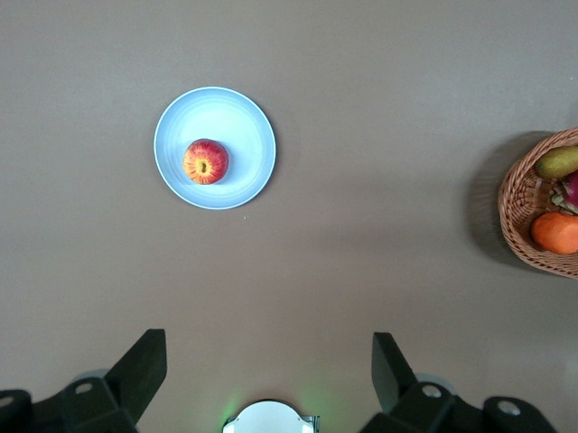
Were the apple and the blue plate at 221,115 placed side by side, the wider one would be the blue plate.
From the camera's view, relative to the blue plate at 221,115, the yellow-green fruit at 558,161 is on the right.
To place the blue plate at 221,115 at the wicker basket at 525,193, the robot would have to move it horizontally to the right in the image.
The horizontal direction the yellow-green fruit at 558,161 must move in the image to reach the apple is left.
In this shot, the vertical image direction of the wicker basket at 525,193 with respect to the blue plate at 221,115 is down.
